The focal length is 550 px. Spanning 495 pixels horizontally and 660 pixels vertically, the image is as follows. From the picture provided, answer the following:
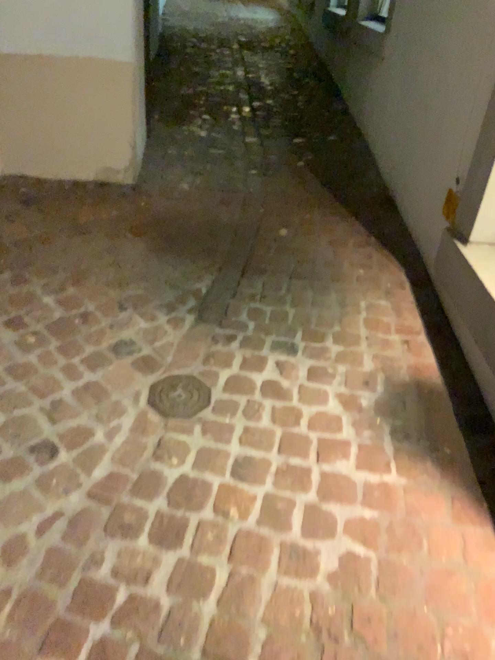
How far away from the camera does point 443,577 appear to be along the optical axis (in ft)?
4.18

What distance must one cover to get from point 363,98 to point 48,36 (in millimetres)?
2183

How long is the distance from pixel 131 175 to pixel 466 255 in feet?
5.67

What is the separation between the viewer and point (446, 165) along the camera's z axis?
2252 mm

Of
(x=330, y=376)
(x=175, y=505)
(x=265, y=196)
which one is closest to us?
(x=175, y=505)

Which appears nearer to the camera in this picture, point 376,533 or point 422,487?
point 376,533

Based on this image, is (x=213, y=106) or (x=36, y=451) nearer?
(x=36, y=451)

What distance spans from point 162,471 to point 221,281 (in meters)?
0.99

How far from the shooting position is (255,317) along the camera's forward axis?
2.08 metres

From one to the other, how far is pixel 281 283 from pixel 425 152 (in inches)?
37.1

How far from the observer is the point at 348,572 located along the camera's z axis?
1.27m

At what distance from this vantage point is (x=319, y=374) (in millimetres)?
1826

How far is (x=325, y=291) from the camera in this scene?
2.24 m

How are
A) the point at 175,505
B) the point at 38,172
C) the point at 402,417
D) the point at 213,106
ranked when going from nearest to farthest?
the point at 175,505
the point at 402,417
the point at 38,172
the point at 213,106

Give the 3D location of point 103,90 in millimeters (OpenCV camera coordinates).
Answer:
(-672, -1090, 2578)

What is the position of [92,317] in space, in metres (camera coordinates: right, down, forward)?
(-0.55, -0.02, 1.96)

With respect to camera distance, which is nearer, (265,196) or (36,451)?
(36,451)

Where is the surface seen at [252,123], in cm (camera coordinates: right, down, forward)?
(4, -145, 400)

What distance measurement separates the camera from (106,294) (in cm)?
208

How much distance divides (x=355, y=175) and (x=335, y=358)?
1761 mm

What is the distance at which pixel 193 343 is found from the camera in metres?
1.93

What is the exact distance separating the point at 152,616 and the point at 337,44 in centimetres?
456

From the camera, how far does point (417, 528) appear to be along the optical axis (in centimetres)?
137
